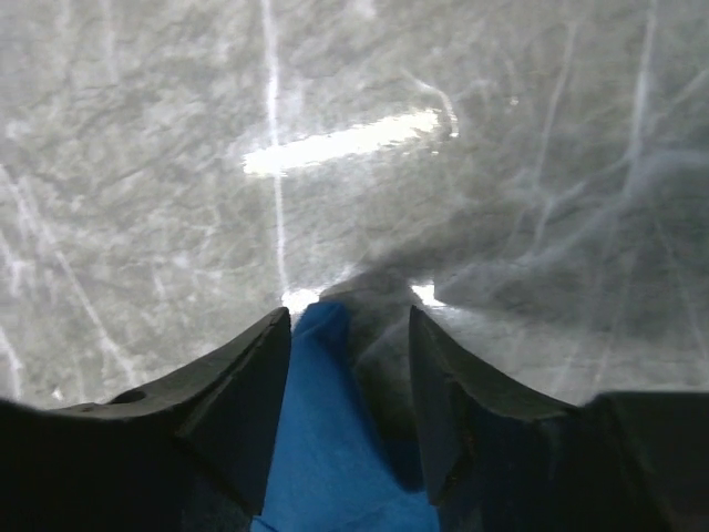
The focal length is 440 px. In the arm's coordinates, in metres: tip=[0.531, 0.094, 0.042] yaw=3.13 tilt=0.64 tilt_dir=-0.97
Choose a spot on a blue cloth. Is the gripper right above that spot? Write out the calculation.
Blue cloth: pixel (334, 479)
Going straight down, the gripper lands at: (374, 291)
Offset right in the picture ≈ 0.001 m
Offset up in the picture ≈ -0.060 m
Picture right, in the arm's axes = (cos(yaw), sin(yaw)) = (cos(3.13), sin(3.13)) = (-1.000, 0.012)
Picture up, in the arm's axes = (-sin(yaw), cos(yaw)) = (-0.012, -1.000)
Move = offset right × picture right + offset up × picture up = 0.001 × (-1.000, 0.012) + (-0.060) × (-0.012, -1.000) = (0.000, 0.060) m
New position = tip + move = (0.531, 0.094) + (0.000, 0.060) = (0.531, 0.154) m
Length of the move = √(0.000² + 0.060²) = 0.060 m
Lined up (within 0.02 m)? 0.060 ≥ 0.02, so no
